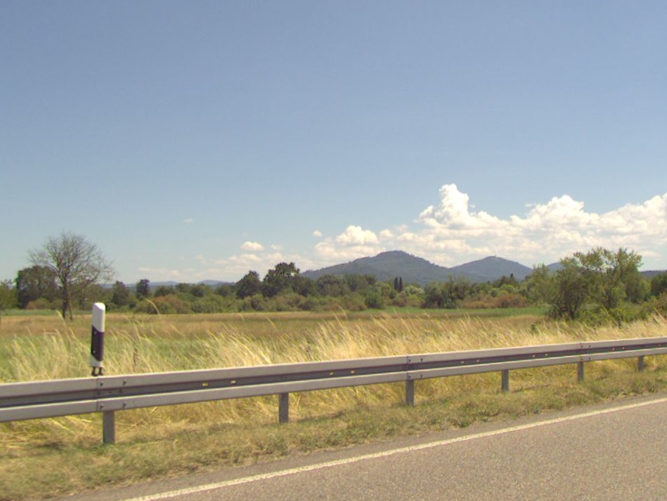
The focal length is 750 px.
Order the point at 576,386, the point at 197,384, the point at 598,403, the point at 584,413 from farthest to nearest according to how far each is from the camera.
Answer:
the point at 576,386 > the point at 598,403 > the point at 584,413 > the point at 197,384

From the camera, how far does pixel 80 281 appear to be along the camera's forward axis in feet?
259

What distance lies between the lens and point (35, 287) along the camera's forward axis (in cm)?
7593

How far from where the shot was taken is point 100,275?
7832cm

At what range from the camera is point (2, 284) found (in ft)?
259

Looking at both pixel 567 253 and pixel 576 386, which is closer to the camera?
pixel 576 386

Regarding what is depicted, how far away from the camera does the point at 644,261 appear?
177 feet

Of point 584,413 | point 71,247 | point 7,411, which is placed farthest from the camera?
point 71,247

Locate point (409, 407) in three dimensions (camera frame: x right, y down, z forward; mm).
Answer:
(909, 1804, 8897)

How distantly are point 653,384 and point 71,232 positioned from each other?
73.7 m

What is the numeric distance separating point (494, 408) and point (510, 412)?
0.22 m

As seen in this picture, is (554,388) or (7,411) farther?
(554,388)

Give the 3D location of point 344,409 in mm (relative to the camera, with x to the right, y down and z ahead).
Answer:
(124, 1763, 8560)

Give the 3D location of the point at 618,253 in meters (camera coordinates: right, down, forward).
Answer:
(20.17, 0.27, 53.55)

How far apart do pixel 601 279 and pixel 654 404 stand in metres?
47.6

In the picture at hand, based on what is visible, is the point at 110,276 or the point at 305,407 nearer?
the point at 305,407

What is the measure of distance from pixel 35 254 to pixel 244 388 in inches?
3007

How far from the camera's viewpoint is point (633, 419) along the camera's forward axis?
8.85 m

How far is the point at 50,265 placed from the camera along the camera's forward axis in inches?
3048

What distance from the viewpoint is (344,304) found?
11.7 meters

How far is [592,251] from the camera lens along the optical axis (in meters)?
54.5

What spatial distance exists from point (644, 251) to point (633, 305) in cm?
419

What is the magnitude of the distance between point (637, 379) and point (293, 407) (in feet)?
18.6
